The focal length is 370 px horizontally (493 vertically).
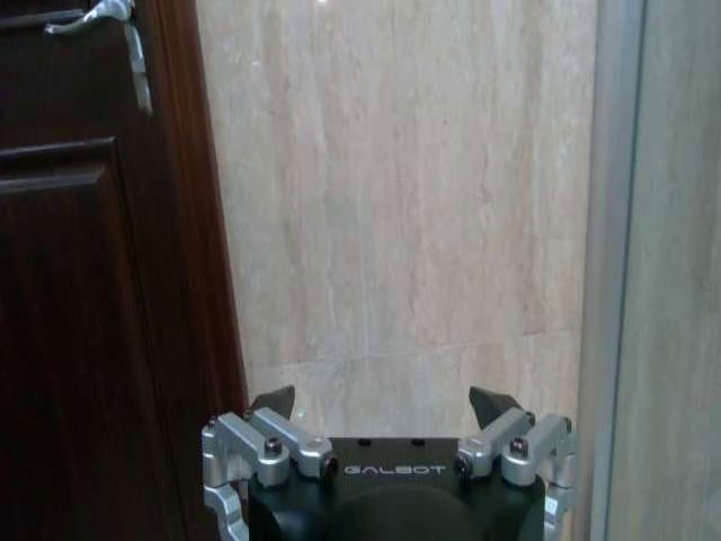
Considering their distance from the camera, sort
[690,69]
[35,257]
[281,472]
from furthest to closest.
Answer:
[35,257]
[690,69]
[281,472]

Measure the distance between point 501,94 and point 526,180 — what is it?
9.2cm

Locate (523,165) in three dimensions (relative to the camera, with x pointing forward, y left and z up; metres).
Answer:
(0.484, -0.211, 0.113)

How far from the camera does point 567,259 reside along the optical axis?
0.51 metres

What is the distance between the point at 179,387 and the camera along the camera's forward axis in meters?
0.63

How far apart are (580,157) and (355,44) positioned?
31.7 cm

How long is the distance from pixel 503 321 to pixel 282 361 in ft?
1.05

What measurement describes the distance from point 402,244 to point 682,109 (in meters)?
0.36

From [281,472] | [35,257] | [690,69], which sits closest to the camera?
[281,472]

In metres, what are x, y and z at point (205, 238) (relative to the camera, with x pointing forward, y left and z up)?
(0.472, 0.207, 0.039)

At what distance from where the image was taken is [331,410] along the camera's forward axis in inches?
21.33

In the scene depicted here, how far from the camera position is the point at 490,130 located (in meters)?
0.47

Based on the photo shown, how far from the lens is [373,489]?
114 millimetres

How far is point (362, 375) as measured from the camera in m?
0.53

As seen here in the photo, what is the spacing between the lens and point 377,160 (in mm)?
476

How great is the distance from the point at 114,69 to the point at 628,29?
695 millimetres

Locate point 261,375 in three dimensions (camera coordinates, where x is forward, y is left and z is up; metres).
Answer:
(0.528, 0.149, -0.106)

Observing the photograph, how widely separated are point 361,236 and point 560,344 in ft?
1.04

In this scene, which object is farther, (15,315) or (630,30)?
(15,315)

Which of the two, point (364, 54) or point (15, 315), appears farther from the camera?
point (15, 315)

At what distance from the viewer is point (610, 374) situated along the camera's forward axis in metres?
0.53

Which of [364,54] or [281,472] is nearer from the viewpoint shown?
[281,472]

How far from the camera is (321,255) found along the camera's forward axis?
1.631 feet
